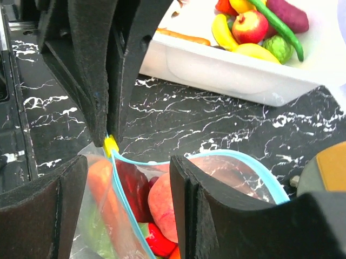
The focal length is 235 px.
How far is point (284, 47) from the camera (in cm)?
52.3
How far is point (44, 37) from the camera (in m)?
0.141
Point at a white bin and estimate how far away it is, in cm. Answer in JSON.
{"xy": [236, 73], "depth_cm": 42.7}
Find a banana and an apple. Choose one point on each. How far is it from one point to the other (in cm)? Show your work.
Banana: at (221, 31), depth: about 56.0 cm
Apple: at (250, 26), depth: about 50.1 cm
Gap in the image plane: about 4.5 cm
Depth gap = 56.0 - 50.1 = 5.9 cm
Straight-line distance = sqrt(gap in the image plane^2 + depth gap^2) = sqrt(4.5^2 + 5.9^2) = 7.4 cm
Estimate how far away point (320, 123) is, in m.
0.539
